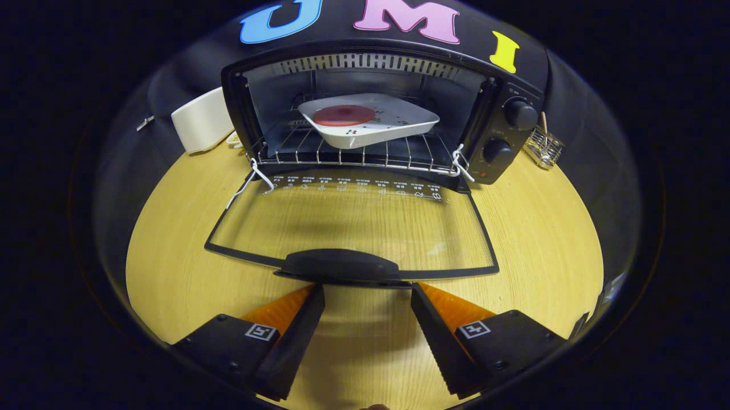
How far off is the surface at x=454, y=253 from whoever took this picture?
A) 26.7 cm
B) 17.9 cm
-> B)
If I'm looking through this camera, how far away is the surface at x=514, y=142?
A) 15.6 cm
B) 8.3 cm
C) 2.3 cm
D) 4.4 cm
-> A)
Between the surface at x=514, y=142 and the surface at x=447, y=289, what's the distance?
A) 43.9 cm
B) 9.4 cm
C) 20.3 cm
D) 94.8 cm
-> C)
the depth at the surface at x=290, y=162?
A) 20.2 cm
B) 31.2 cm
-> A)
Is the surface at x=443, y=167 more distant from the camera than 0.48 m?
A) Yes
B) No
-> B)
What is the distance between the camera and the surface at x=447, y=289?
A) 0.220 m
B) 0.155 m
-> B)
